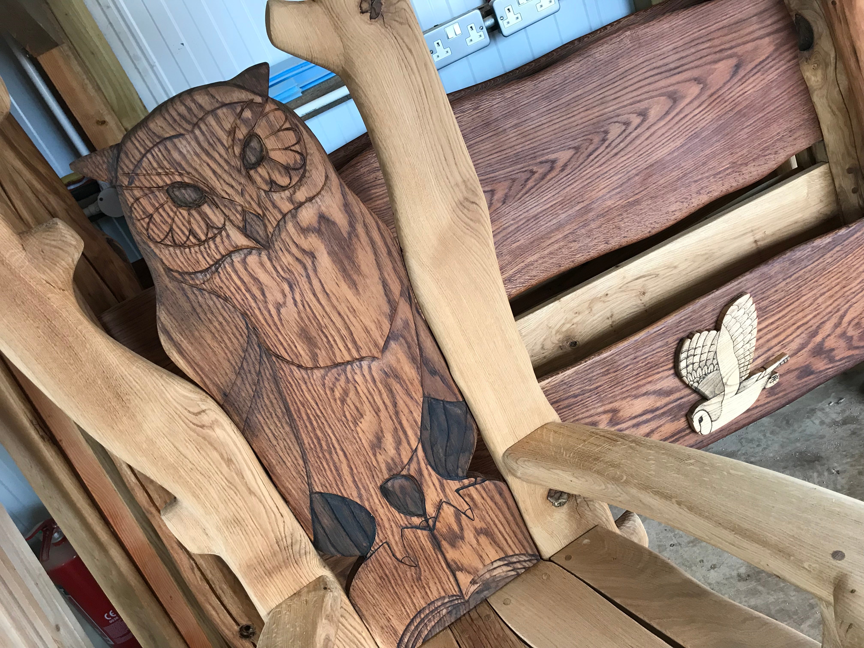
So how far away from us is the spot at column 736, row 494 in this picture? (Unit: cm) Roughly 96 centimetres from the viewpoint.
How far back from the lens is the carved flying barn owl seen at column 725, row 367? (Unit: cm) About 149 centimetres from the camera.
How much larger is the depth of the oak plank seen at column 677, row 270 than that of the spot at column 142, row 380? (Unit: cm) Around 45 centimetres deeper.
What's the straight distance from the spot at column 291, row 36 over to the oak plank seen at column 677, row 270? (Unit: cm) Somewhere around 81 centimetres.
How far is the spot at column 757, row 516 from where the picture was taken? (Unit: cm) It's 93 centimetres away.
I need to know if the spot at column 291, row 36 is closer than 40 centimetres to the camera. No.
